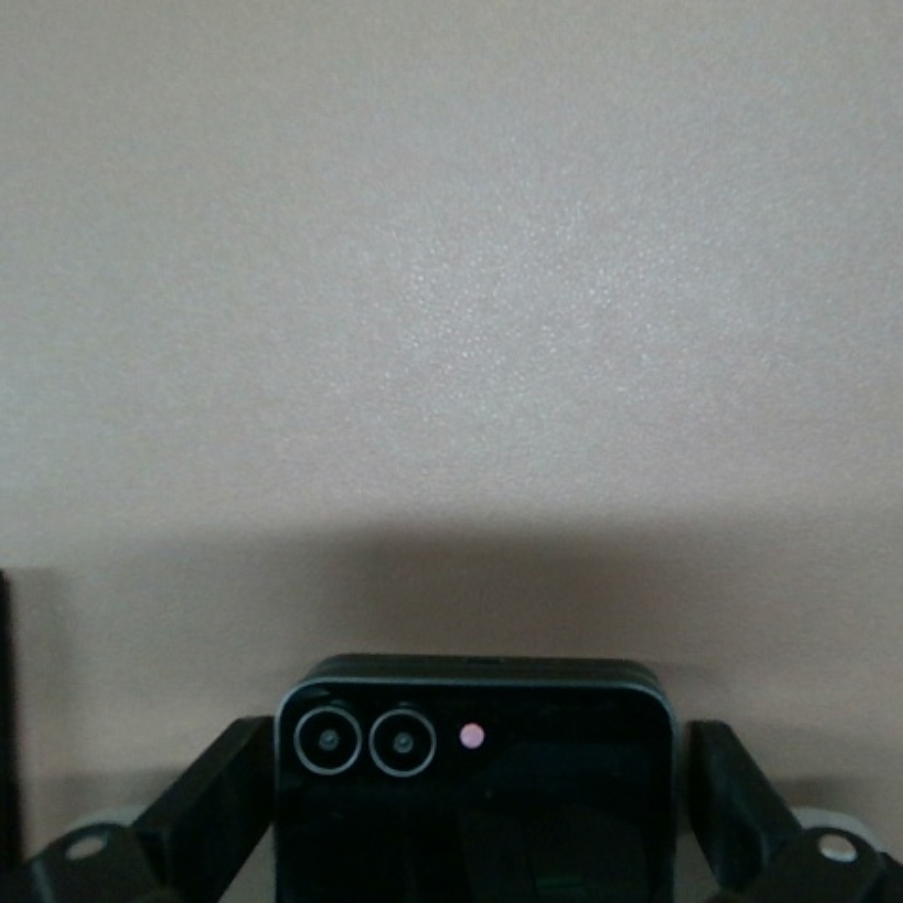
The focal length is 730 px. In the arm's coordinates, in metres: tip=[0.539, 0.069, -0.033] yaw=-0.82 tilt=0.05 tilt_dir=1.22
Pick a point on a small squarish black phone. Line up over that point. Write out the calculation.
Small squarish black phone: at (444, 779)
Where the gripper would land: (483, 735)
Error right in the image ≈ -0.002 m
Error up in the image ≈ 0.008 m (measured in the arm's xy plane; from this camera angle, the point appears below the landing spot)
Image right, in the arm's axes = (cos(yaw), sin(yaw)) = (cos(-0.82), sin(-0.82)) = (0.682, -0.731)
Image up, in the arm's axes = (-sin(yaw), cos(yaw)) = (0.731, 0.682)
Move = error right × image right + error up × image up = -0.002 × (0.682, -0.731) + 0.008 × (0.731, 0.682) = (0.004, 0.007) m
New position = tip + move = (0.539, 0.069) + (0.004, 0.007) = (0.543, 0.076) m
Length of the move = √(0.004² + 0.007²) = 0.008 m
Lined up before moving (within 0.02 m)? 0.008 < 0.02, so yes
